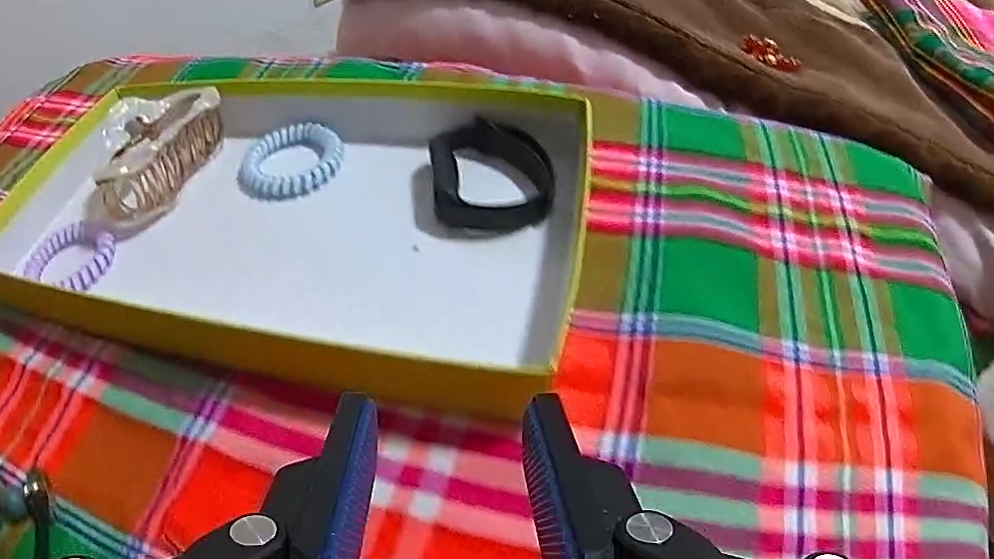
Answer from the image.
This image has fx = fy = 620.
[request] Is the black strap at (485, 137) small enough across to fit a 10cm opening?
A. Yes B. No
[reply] A. Yes
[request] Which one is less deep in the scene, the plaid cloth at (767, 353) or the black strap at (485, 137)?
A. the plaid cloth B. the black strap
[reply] A. the plaid cloth
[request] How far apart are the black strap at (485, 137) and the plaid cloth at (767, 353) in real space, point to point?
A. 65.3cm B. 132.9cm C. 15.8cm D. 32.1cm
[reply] C. 15.8cm
